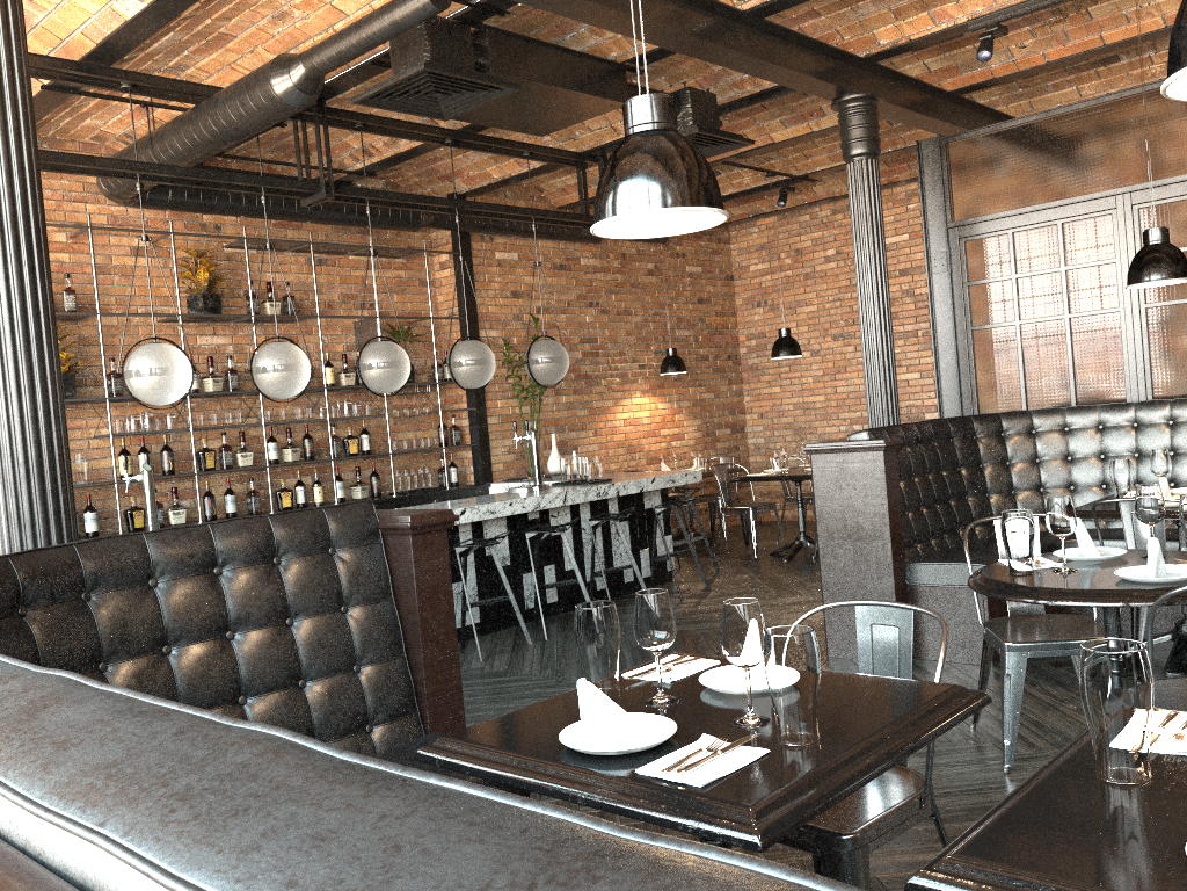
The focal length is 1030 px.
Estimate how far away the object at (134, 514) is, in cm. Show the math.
Endpoints: (132, 495), (136, 532)
Real size ≈ 25.8 cm
Size in pixels = √((136 - 132)² + (532 - 495)²) = 37 px
Distance = focal length × real size / size in pixels = 1030 × 25.8 / 37 = 718.2 cm
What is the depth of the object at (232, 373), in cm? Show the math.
Endpoints: (230, 354), (233, 392)
Real size ≈ 28.8 cm
Size in pixels = √((233 - 230)² + (392 - 354)²) = 38 px
Distance = focal length × real size / size in pixels = 1030 × 28.8 / 38 = 780.6 cm
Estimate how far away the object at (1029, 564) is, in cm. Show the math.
Endpoints: (997, 561), (1061, 565)
Real size ≈ 21.9 cm
Size in pixels = √((1061 - 997)² + (565 - 561)²) = 64 px
Distance = focal length × real size / size in pixels = 1030 × 21.9 / 64 = 352.5 cm
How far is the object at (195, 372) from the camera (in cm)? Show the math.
Endpoints: (192, 353), (194, 394)
Real size ≈ 30.4 cm
Size in pixels = √((194 - 192)² + (394 - 353)²) = 41 px
Distance = focal length × real size / size in pixels = 1030 × 30.4 / 41 = 763.7 cm
